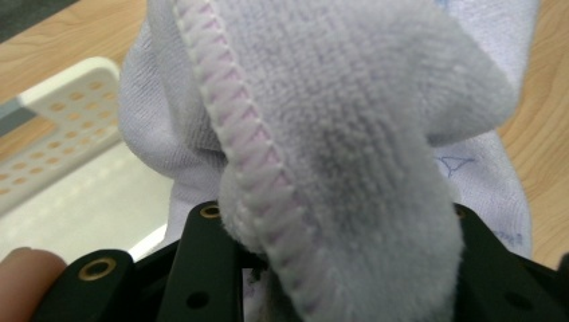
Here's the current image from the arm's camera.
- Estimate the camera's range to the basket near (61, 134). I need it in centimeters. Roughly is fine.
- 23 centimeters
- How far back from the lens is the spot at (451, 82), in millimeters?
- 63 millimeters
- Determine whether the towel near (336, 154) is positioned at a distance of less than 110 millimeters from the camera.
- Yes
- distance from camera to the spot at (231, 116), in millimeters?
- 60 millimeters
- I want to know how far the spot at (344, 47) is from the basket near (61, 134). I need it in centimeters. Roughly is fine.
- 25 centimeters
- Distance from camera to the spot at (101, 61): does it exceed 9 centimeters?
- Yes
